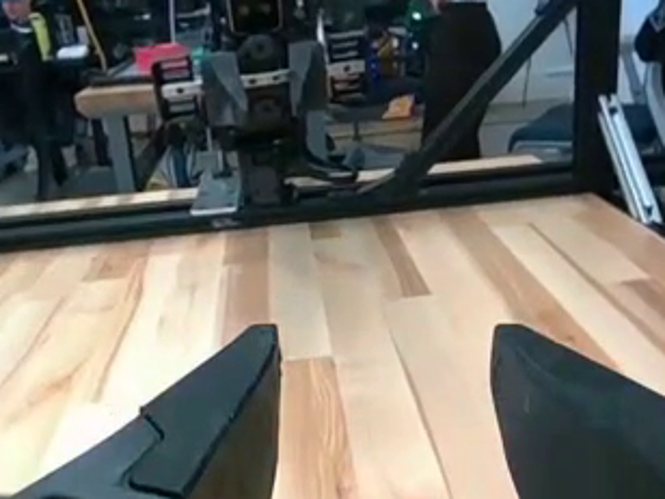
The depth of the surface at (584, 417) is 8 cm.
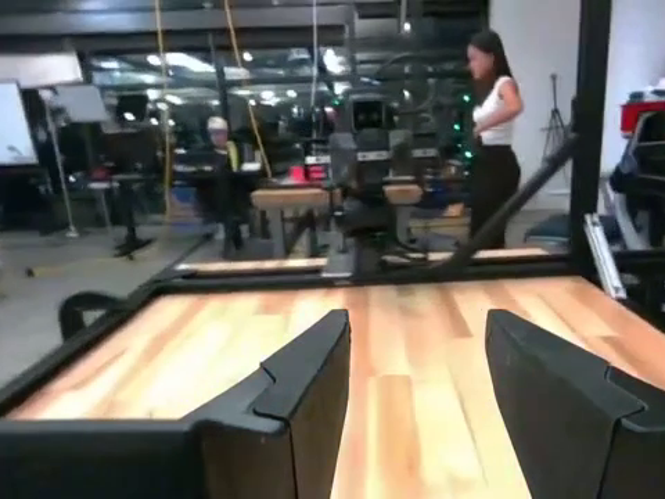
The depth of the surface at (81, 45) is 378 cm.
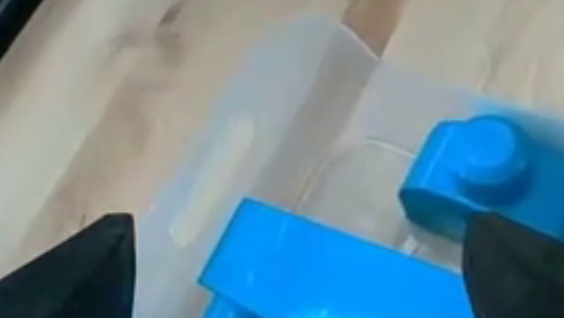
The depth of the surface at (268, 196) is 33 cm.
